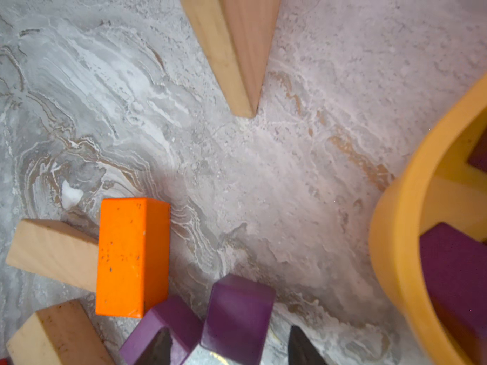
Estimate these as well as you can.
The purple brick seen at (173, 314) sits 12.7 centimeters from the camera.
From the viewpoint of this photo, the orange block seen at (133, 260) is 12.5 centimeters away.
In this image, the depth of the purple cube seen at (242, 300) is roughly 11.2 centimeters.
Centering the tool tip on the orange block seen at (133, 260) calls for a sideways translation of 5.0 centimeters to the left.
